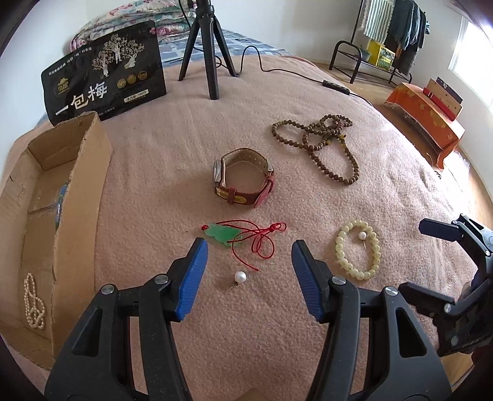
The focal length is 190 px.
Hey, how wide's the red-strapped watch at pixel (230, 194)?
approx. 5.4 cm
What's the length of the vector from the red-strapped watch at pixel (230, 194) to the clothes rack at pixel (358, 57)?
approx. 187.6 cm
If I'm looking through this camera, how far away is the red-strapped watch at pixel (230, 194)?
approx. 16.0 cm
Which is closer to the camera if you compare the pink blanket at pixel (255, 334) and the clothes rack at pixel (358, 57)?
the pink blanket
